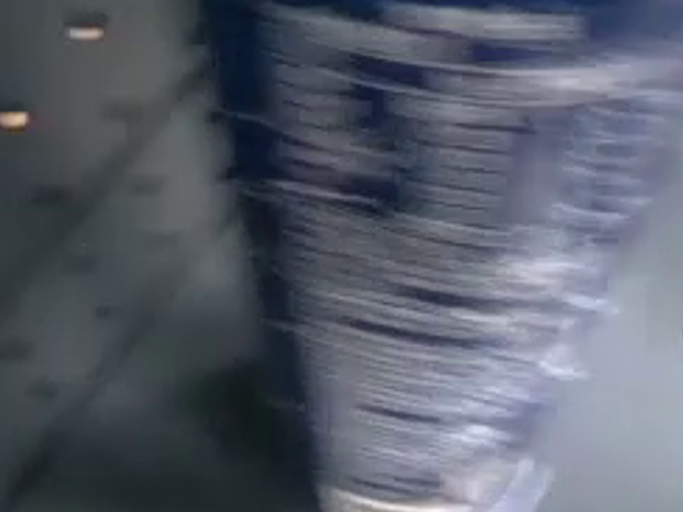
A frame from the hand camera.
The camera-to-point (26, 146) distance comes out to 17.2 cm.
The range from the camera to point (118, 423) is 21.7 cm.
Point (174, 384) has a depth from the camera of 22.3 cm.
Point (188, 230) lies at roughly 23.9 cm from the camera.
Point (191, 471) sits 21.1 cm from the camera.
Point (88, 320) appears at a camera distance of 21.5 cm.
